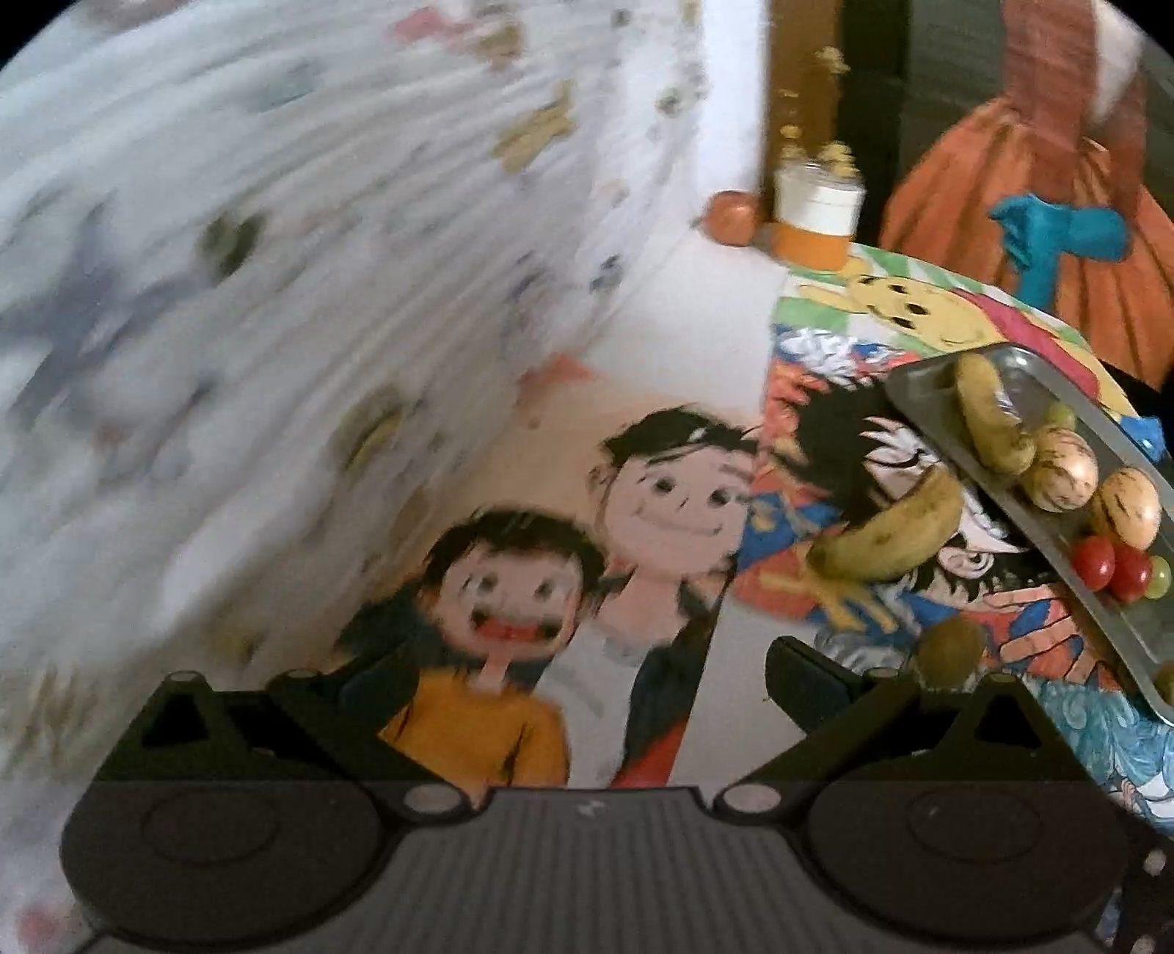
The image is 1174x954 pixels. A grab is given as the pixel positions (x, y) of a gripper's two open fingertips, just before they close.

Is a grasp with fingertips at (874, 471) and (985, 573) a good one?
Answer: Yes

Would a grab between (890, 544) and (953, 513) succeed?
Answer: No

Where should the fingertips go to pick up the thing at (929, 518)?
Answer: [[867, 511], [938, 590]]

